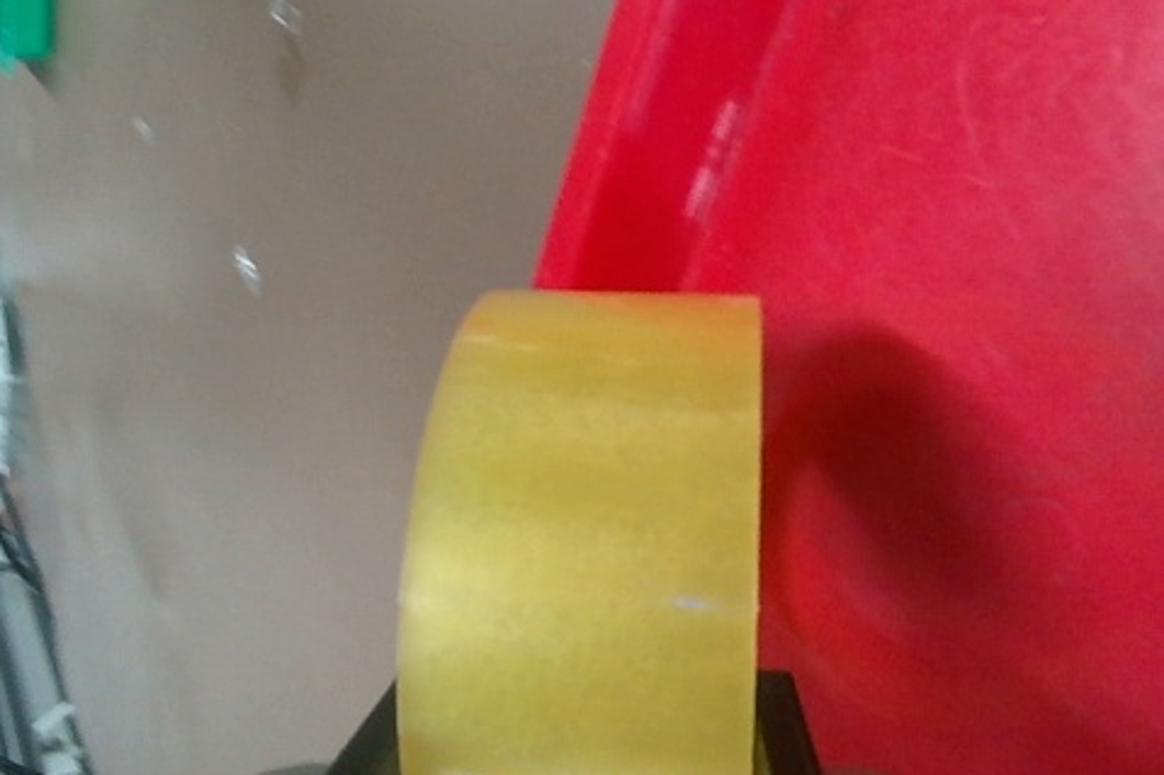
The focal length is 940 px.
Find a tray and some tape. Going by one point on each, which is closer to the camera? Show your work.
Tray: at (1094, 278), depth ≈ 16.5 cm
Tape: at (579, 569), depth ≈ 12.3 cm
Comparison: 12.3 < 16.5
Closer: tape
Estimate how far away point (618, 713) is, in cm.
12.0
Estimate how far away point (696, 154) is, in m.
0.225
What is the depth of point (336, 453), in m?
0.415
